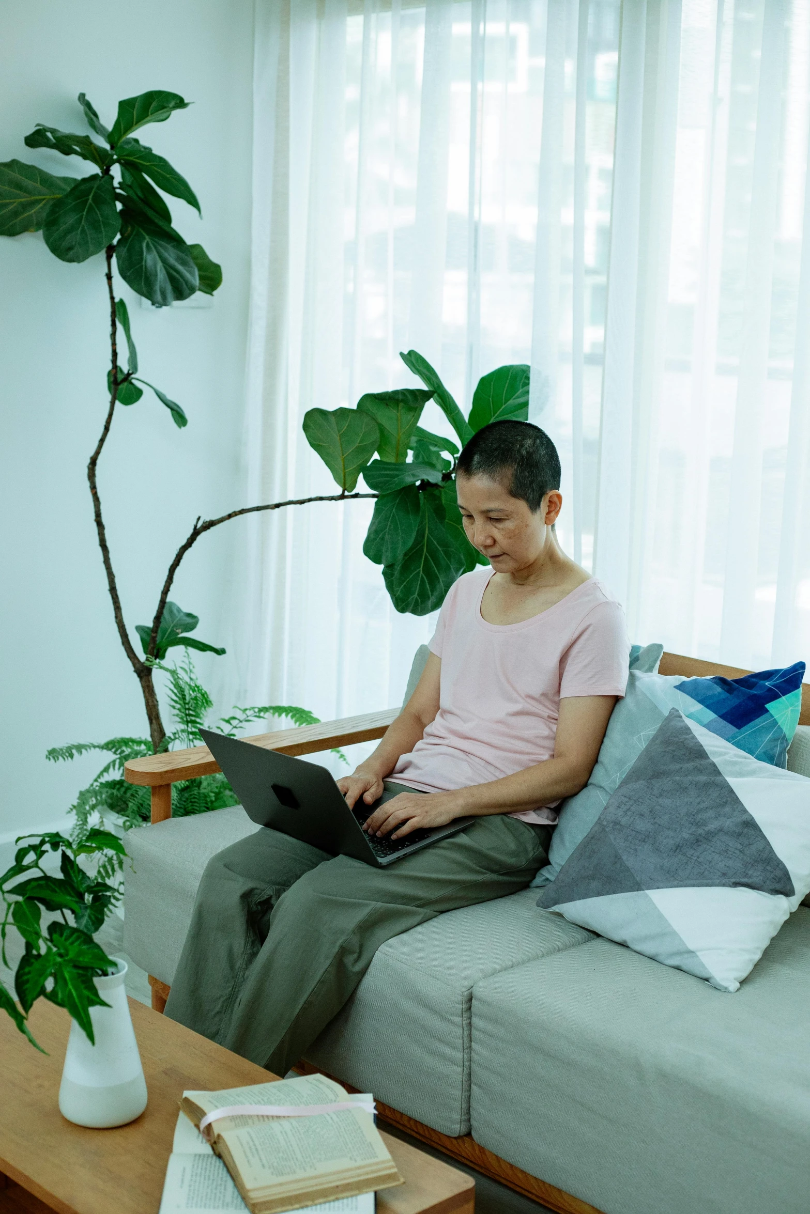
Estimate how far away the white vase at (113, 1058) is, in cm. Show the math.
Edge pixels: (95, 978), (120, 1125)
Real span ≈ 16.6 cm
Apparent span = √((120 − 95)² + (1125 − 978)²) = 149 px
Focal length ≈ 1100 px
Distance = focal length × real span ÷ apparent span = 1100 × 16.6 ÷ 149 = 122.6 cm
